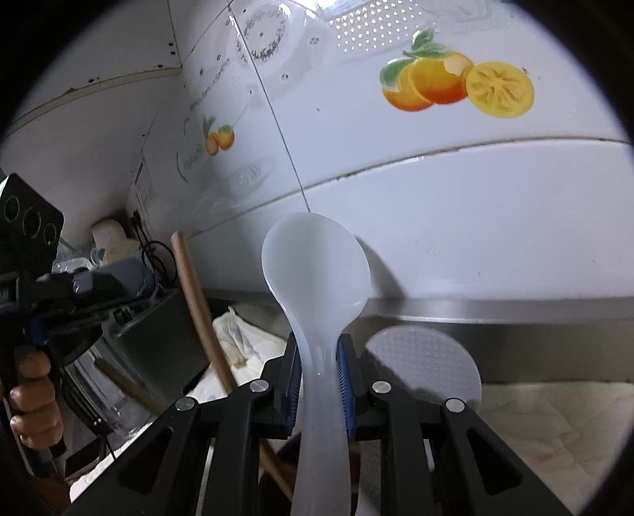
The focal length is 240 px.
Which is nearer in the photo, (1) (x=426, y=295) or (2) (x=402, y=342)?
(2) (x=402, y=342)

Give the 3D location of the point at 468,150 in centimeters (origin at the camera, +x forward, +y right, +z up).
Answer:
(11.4, 9.2, 7.6)

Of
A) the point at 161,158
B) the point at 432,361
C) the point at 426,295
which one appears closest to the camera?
the point at 432,361

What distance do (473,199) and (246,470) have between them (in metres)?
0.175

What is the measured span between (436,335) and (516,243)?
0.319ft

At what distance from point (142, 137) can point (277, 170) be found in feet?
1.282

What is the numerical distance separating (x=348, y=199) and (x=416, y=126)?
8.0 centimetres

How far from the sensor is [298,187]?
0.209m

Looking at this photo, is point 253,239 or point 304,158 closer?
point 304,158

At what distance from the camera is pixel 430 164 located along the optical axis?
134 millimetres

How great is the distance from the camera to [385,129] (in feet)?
0.456

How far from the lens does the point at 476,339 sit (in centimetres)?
14.2

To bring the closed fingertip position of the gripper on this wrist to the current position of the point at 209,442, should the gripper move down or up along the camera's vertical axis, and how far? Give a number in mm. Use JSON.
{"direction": "down", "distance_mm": 22}

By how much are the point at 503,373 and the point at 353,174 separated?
0.195 metres

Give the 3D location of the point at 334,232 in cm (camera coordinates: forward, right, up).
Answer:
(16.3, 1.1, 2.9)

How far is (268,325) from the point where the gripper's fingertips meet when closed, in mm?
197

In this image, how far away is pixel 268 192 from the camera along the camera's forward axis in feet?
0.767

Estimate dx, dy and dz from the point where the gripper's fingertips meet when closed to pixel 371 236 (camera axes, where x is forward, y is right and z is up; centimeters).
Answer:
(6.1, 4.2, 6.7)

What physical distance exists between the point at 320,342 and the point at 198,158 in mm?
299

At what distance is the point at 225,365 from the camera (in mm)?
119

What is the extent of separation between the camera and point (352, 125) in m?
0.151

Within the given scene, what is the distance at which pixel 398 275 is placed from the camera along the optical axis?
0.193 metres

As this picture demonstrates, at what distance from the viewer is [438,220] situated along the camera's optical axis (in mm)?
150

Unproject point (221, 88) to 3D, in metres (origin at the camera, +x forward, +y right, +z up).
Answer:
(0.193, -0.107, 0.204)

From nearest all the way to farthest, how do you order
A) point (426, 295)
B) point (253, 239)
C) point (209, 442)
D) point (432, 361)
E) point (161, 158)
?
point (209, 442)
point (432, 361)
point (426, 295)
point (253, 239)
point (161, 158)

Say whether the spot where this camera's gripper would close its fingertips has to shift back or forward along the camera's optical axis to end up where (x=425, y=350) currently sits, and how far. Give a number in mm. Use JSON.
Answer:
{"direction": "back", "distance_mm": 34}

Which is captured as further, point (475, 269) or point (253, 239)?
point (253, 239)
